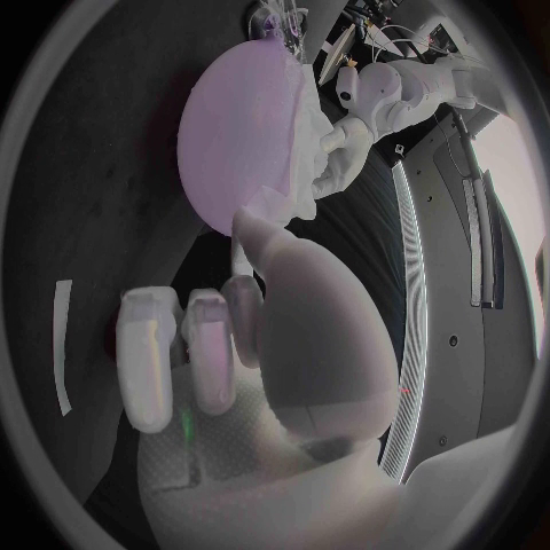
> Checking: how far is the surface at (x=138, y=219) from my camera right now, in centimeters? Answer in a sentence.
Relative to the camera, the surface at (x=138, y=219) sits at a depth of 13.3 cm.
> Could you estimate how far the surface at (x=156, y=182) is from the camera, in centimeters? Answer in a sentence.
The z-distance from the camera to the surface at (x=156, y=182) is 13.6 cm.
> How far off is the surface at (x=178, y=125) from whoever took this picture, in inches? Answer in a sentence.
The surface at (x=178, y=125) has a depth from the camera of 4.7 in.
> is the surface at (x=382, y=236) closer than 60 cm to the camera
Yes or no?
no
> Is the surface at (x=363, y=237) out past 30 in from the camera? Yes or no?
yes
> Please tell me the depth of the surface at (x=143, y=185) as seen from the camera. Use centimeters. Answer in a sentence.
The surface at (x=143, y=185) appears at a camera distance of 11.9 cm.
